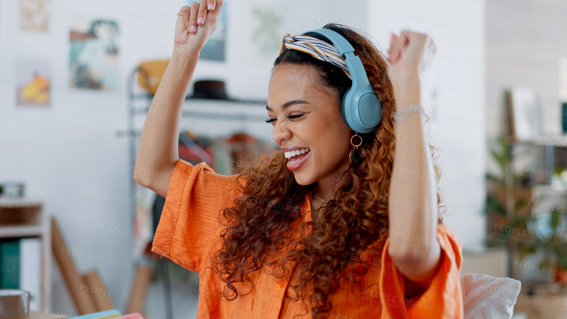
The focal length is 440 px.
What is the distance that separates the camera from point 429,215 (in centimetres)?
75

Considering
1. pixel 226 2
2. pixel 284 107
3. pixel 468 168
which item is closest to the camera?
pixel 284 107

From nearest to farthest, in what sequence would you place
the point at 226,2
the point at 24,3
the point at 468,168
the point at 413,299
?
the point at 413,299 → the point at 24,3 → the point at 226,2 → the point at 468,168

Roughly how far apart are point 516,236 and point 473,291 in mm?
3027

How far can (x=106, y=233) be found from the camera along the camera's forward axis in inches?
106

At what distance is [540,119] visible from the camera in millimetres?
4086

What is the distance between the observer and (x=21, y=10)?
246 cm

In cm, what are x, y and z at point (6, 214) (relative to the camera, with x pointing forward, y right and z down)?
(236, -148, 29)

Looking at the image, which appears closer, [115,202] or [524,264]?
[115,202]

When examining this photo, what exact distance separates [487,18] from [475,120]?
991 mm

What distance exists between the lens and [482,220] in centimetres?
381

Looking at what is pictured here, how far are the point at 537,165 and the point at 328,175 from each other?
12.4ft

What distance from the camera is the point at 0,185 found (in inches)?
87.7

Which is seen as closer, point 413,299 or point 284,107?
point 413,299

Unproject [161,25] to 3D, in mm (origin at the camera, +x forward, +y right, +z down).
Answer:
(2840, -789, -864)

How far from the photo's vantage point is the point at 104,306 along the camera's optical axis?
8.32 ft

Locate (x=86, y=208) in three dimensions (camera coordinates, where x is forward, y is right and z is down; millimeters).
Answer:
(2645, -1183, 295)

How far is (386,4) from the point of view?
3.13 metres

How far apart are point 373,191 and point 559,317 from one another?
3130 millimetres

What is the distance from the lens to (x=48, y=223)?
2.24 meters

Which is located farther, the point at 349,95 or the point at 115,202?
the point at 115,202

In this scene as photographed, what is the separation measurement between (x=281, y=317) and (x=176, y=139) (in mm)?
521

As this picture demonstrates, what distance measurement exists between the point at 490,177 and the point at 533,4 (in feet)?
5.92
